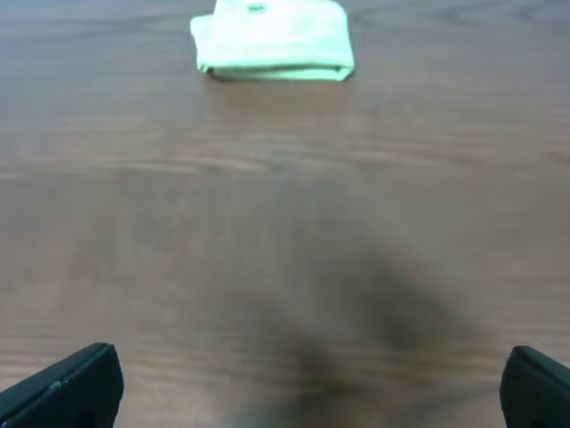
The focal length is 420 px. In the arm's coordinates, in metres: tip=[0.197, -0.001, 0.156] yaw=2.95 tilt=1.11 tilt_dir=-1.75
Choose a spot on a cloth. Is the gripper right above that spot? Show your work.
Cloth: pixel (268, 37)
Where the gripper would land: below the picture
Gap right in the picture ≈ -0.044 m
Gap up in the picture ≈ 0.369 m
Picture right, in the arm's axes = (cos(yaw), sin(yaw)) = (cos(2.95), sin(2.95)) = (-0.982, 0.190)
Picture up, in the arm's axes = (-sin(yaw), cos(yaw)) = (-0.190, -0.982)
Move = gap right * picture right + gap up * picture up = -0.044 * (-0.982, 0.190) + 0.369 * (-0.190, -0.982) = (-0.027, -0.371) m
Goal = tip + move = (0.197, -0.001) + (-0.027, -0.371) = (0.170, -0.372) m
Distance to move = sqrt((-0.027)^2 + (-0.371)^2) = 0.372 m
Lined up (within 0.02 m)? 0.372 >= 0.02, so no
